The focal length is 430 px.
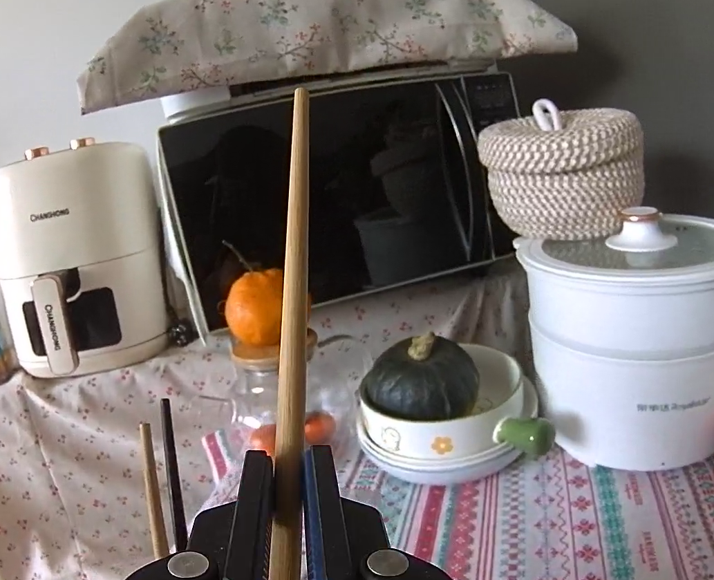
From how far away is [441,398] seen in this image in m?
0.422

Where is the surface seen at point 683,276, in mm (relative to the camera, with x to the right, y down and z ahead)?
(236, -14, 313)

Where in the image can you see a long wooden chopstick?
(292, 301)

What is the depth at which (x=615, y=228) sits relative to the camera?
1.432 ft

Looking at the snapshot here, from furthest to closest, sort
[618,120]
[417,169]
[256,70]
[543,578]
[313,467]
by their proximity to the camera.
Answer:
[417,169]
[256,70]
[618,120]
[543,578]
[313,467]

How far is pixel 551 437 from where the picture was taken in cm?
37.8

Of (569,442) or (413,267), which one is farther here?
(413,267)

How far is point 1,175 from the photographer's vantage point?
536 millimetres

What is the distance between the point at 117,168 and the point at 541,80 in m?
0.643

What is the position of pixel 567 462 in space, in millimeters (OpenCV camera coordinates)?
(198, 154, 425)

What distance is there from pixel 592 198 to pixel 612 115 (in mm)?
98

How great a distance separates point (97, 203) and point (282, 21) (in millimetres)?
317

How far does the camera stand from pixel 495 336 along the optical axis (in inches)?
28.84

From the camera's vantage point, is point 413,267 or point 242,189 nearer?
point 242,189

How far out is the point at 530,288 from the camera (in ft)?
1.454

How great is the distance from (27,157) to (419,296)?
1.904ft

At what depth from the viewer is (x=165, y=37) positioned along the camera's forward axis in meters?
0.474

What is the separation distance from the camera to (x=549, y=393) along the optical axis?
43.5 cm
